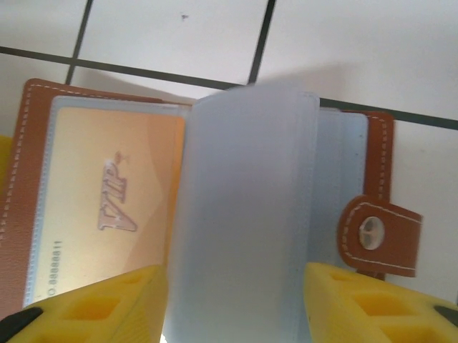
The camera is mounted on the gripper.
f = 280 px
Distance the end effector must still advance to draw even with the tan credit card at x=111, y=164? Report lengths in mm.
about 41 millimeters

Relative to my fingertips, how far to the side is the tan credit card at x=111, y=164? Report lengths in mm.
52 millimeters left

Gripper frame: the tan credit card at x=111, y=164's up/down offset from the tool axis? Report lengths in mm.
22 millimeters up

